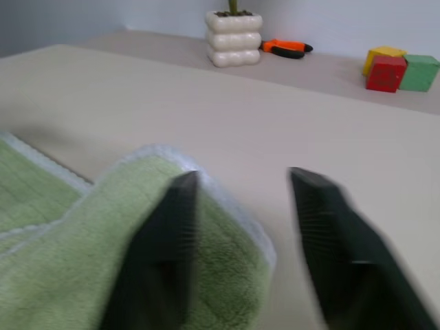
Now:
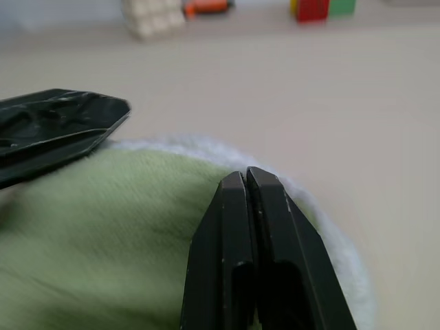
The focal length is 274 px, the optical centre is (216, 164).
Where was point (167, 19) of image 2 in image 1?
[243, 55]
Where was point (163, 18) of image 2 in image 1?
[240, 53]
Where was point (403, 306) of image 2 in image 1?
out of view
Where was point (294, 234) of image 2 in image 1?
on the gripper
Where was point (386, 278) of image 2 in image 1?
out of view
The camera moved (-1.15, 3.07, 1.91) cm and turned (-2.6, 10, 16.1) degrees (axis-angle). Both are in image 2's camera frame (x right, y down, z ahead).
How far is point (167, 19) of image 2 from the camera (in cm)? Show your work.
In image 1: (243, 55)
Lens distortion: small
Corrected for the turn = (243, 55) rotated by (2.6, -10, -16.1) degrees = (162, 43)
Disparity in y = 43 - 19 = 24 px
Pixels from centre = 43 - 164 = -121 px
Depth = (focal length · move down - pixels from centre · move ahead) / disparity = (274 · 3.07 - (-121) · 1.91) / 24 = (841.18 - (-231.11)) / 24 = 1072.29 / 24 = 44.7 cm
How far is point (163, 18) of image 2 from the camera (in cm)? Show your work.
In image 1: (240, 53)
Lens distortion: small
Corrected for the turn = (240, 53) rotated by (2.6, -10, -16.1) degrees = (158, 42)
Disparity in y = 42 - 18 = 24 px
Pixels from centre = 42 - 164 = -122 px
Depth = (focal length · move down - pixels from centre · move ahead) / disparity = (274 · 3.07 - (-122) · 1.91) / 24 = (841.18 - (-233.02)) / 24 = 1074.2 / 24 = 44.8 cm
